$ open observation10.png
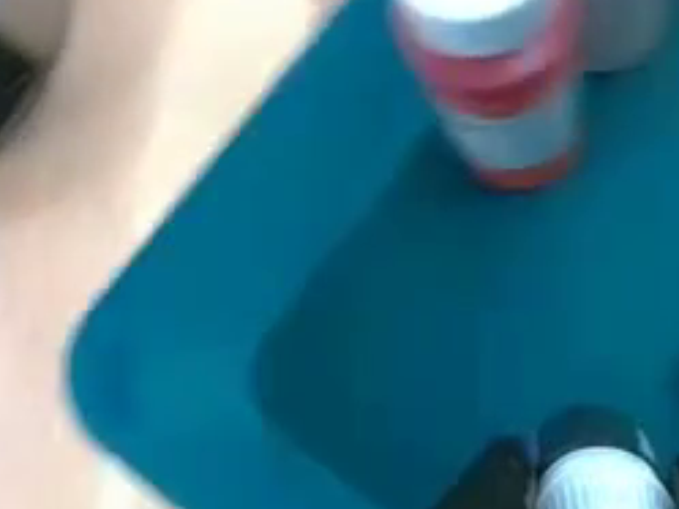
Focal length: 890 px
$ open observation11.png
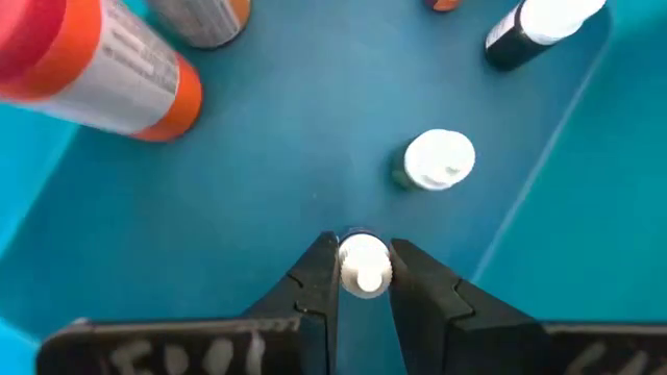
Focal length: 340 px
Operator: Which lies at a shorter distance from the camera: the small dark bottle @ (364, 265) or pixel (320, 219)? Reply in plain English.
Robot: Comparing how far the small dark bottle @ (364, 265) and pixel (320, 219) are from the camera, the nearer is the small dark bottle @ (364, 265).
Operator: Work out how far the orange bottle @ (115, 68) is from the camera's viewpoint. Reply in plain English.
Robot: The distance between the lens and the orange bottle @ (115, 68) is 7.8 cm.
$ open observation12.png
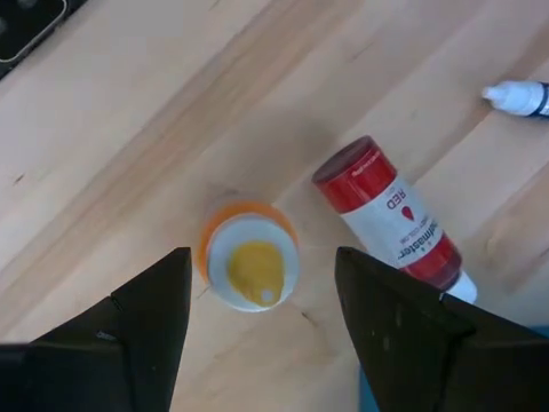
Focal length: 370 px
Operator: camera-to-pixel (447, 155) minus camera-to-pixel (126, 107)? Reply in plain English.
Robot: Relative to the camera, pixel (447, 155) is deeper than pixel (126, 107) by 3.1 cm.
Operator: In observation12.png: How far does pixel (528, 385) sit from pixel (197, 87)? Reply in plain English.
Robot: Taking depth into account, pixel (197, 87) and pixel (528, 385) are 17.8 cm apart.
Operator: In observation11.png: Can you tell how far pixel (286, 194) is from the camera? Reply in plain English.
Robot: The distance between the lens and pixel (286, 194) is 13.2 cm.
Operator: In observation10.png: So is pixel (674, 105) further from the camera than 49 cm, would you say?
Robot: Nope
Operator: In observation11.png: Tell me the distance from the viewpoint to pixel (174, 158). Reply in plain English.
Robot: The camera sees pixel (174, 158) at a depth of 13.0 cm.
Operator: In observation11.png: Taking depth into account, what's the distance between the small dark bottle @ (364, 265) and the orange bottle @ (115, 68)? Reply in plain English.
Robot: The distance of the small dark bottle @ (364, 265) from the orange bottle @ (115, 68) is about 7.7 cm.
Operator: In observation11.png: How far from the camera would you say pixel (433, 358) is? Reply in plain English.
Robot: Seen from the camera, pixel (433, 358) lies at a depth of 6.2 cm.
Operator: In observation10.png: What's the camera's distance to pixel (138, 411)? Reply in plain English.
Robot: From the look of it, pixel (138, 411) is 19.8 cm from the camera.
